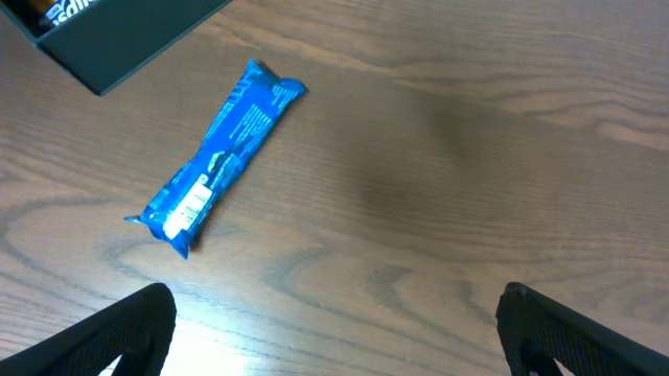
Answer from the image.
1. What depth does the camera see the blue packet seen at <172, 215> at?
26.6 cm
2. How far left/right must the TCP travel to sit in line with the blue packet seen at <172, 215>?
left: 12.6 cm
